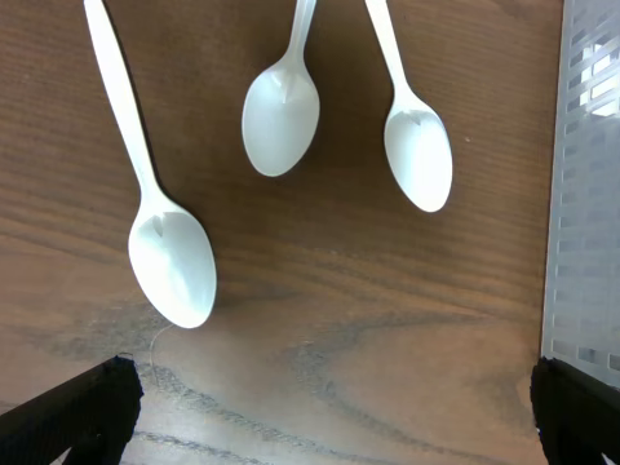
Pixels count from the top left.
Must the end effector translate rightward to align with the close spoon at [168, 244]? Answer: no
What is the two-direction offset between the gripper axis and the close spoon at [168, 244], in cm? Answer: left by 7.7 cm / down by 2.0 cm
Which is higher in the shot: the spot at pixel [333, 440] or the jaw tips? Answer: the jaw tips
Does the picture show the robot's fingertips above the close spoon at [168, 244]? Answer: no
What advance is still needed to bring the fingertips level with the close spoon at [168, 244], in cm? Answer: 10.5 cm
